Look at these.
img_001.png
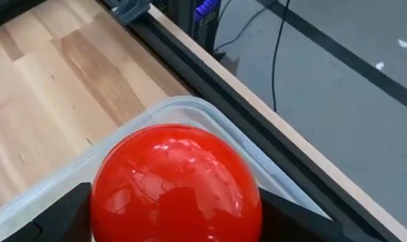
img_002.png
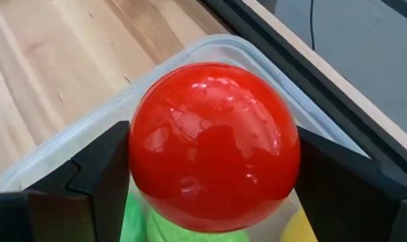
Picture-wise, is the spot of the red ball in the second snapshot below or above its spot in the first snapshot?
Above.
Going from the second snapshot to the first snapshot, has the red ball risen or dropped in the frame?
Dropped.
